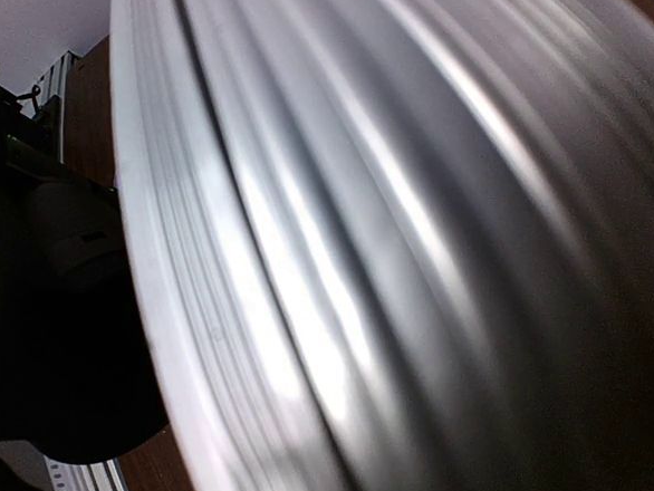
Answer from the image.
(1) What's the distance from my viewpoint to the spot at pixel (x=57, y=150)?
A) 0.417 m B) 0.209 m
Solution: A) 0.417 m
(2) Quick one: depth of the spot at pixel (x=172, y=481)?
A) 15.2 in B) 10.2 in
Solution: B) 10.2 in
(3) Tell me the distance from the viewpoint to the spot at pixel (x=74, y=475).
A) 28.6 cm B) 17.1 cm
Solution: A) 28.6 cm
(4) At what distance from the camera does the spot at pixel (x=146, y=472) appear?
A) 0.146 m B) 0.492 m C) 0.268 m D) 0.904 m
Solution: C) 0.268 m
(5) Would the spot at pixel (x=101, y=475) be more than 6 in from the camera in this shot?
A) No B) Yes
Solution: B) Yes
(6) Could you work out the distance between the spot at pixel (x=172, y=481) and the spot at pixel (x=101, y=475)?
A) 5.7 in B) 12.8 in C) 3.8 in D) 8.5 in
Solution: C) 3.8 in
